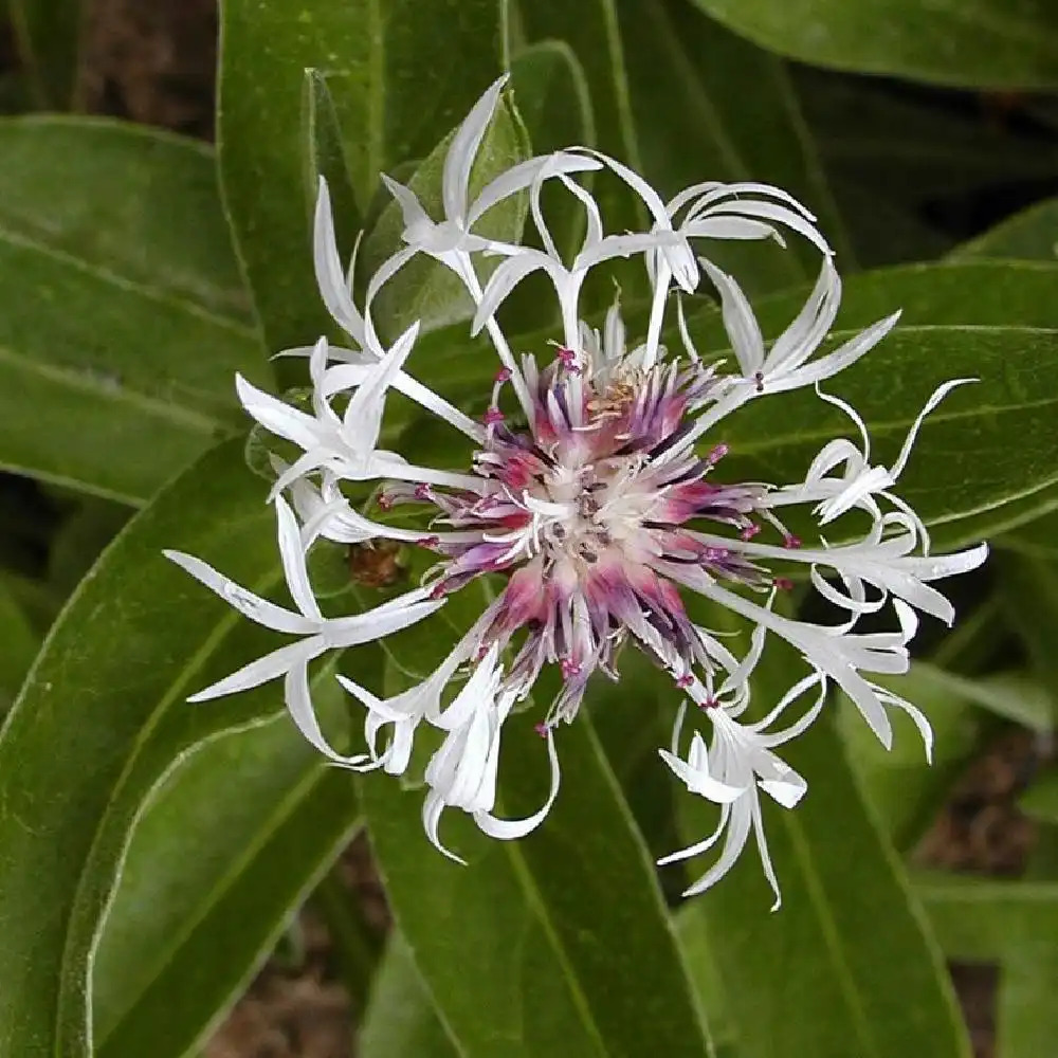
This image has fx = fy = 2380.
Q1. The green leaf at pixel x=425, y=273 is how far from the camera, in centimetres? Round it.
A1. 17

